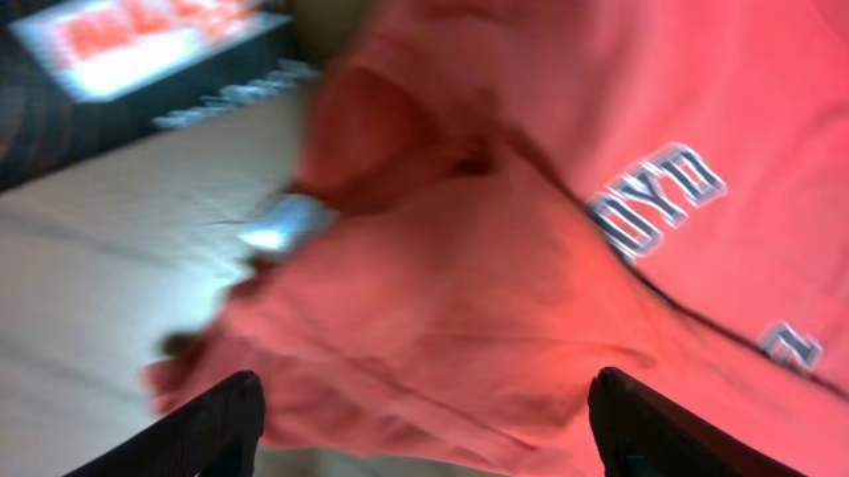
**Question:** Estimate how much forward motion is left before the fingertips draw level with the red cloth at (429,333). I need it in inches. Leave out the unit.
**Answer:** 3.7

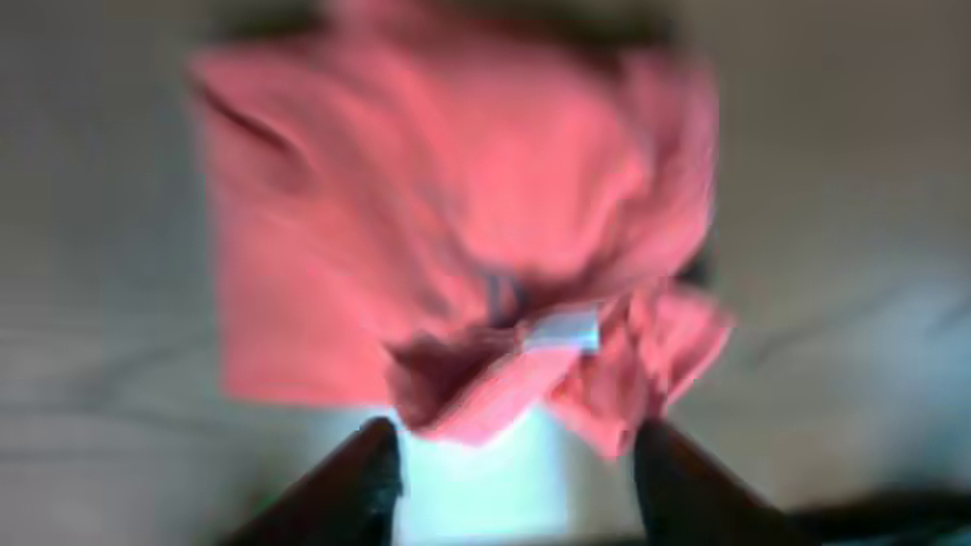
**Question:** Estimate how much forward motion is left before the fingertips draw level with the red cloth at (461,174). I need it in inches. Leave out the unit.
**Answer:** 5.6

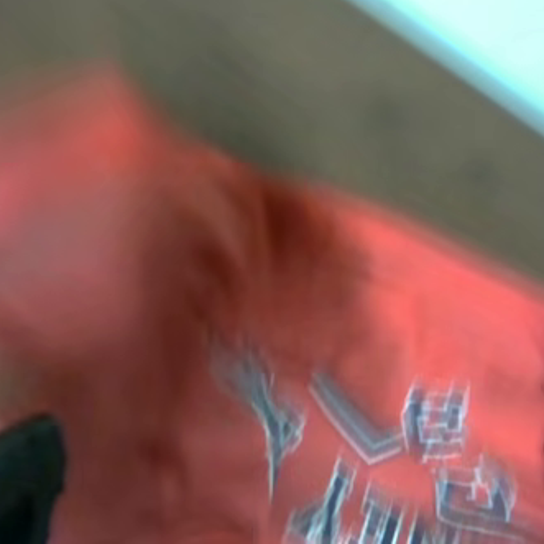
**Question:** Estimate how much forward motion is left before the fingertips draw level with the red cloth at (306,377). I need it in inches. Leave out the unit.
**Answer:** 5.6

